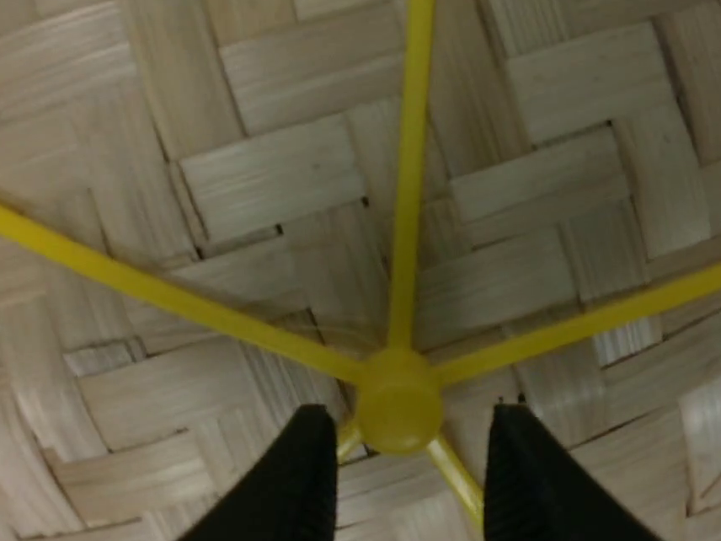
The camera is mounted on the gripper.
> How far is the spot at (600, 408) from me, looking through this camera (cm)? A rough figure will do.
14 centimetres
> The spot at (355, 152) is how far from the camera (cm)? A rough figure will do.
13 centimetres
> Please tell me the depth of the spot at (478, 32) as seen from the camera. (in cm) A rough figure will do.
13 centimetres
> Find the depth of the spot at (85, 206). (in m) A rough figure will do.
0.14 metres
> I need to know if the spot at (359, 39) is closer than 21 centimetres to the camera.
yes
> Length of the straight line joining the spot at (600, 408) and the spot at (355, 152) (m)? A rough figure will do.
0.07 metres
